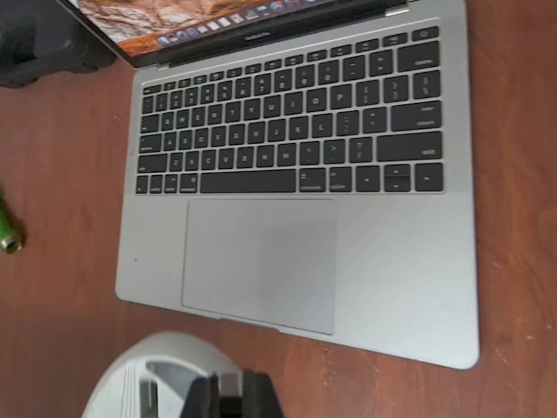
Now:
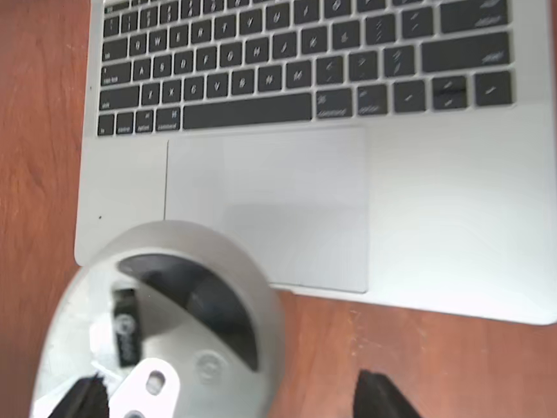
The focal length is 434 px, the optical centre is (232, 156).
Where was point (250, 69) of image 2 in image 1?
[251, 147]
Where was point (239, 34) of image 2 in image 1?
[243, 119]
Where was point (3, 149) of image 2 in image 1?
[64, 198]
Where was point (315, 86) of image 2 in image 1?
[298, 165]
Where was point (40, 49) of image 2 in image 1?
[94, 118]
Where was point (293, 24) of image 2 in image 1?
[283, 114]
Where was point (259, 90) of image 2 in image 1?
[257, 165]
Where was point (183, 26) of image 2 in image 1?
[201, 109]
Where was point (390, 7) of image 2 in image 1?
[354, 106]
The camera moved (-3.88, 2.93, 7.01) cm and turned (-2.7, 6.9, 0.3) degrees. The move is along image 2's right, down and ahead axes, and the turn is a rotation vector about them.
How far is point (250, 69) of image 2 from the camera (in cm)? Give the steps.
In image 1: (251, 147)
Lens distortion: small, but non-square pixels can throw off triangulation
Depth ≈ 27.9 cm
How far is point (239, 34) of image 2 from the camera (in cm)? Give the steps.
In image 1: (243, 119)
Lens distortion: small, but non-square pixels can throw off triangulation
Depth ≈ 28.7 cm
